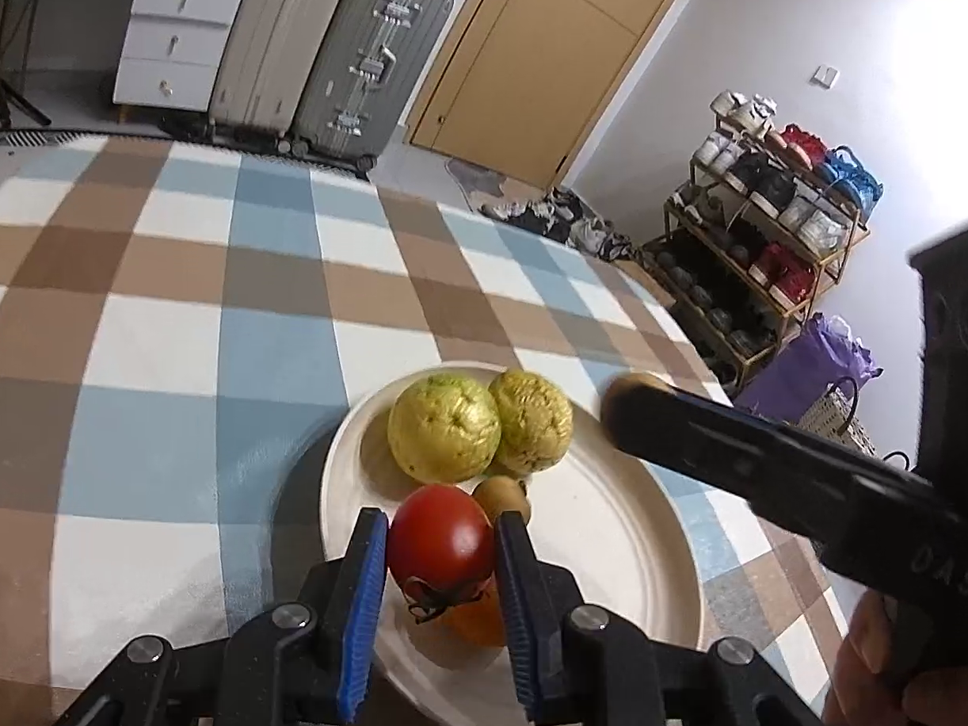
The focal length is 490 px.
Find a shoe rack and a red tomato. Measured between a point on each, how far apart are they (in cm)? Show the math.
Shoe rack: pixel (790, 317), depth ≈ 126.4 cm
Red tomato: pixel (442, 532), depth ≈ 11.4 cm
Gap in the image plane ≈ 116.4 cm
Depth gap = 126.4 - 11.4 = 115.0 cm
Straight-line distance = sqrt(gap in the image plane^2 + depth gap^2) = sqrt(116.4^2 + 115.0^2) = 163.6 cm
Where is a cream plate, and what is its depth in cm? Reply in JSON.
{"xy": [604, 521], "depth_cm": 25.3}
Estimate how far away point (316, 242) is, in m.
0.324
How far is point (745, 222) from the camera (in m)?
1.435
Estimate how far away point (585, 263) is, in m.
0.541
